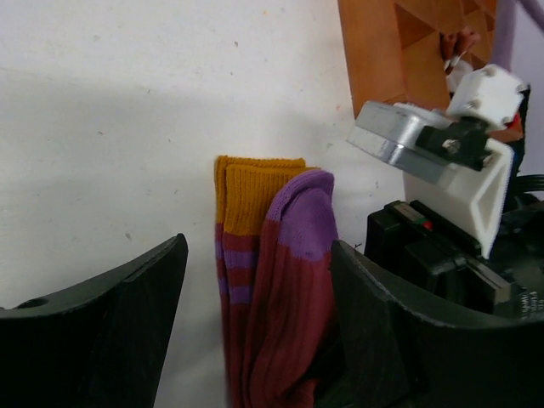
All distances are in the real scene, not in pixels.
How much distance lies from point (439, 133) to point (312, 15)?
0.652 feet

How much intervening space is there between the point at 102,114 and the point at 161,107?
0.032 m

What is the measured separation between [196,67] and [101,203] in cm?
9.8

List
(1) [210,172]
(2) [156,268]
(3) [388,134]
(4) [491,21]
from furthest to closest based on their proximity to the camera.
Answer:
(4) [491,21]
(1) [210,172]
(3) [388,134]
(2) [156,268]

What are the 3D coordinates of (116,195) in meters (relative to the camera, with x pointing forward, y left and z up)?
(0.159, 0.074, 0.005)

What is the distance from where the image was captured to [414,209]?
0.182m

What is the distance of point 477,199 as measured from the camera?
14.0cm

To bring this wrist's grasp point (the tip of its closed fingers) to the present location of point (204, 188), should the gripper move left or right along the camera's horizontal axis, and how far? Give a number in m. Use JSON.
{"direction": "left", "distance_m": 0.032}

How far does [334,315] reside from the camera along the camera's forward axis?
204 mm

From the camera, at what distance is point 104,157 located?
15.7cm

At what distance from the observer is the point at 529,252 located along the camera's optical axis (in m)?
0.165

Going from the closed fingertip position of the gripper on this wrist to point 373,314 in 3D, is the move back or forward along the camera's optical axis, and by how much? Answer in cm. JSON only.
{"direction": "back", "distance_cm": 6.0}

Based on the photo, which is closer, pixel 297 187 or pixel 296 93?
pixel 297 187

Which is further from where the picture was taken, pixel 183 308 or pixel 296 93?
pixel 296 93

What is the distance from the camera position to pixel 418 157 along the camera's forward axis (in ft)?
0.443

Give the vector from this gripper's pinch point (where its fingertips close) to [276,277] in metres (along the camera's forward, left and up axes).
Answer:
(0.039, -0.009, -0.023)

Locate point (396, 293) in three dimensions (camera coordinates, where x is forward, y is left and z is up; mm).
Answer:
(86, -33, -23)

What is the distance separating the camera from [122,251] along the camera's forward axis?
0.158 metres

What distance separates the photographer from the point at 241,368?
184 millimetres

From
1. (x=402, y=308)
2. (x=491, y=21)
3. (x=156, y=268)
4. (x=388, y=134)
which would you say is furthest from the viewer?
(x=491, y=21)

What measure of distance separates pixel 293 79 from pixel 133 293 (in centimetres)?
20.6

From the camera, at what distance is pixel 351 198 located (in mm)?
277

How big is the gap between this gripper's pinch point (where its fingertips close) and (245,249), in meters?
0.042

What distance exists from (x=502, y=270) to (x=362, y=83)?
0.656 ft

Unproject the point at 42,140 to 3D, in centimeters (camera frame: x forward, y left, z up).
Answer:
(14.3, 9.9, 2.8)

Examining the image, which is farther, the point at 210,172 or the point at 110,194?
the point at 210,172

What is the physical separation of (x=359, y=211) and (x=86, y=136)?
0.689 ft
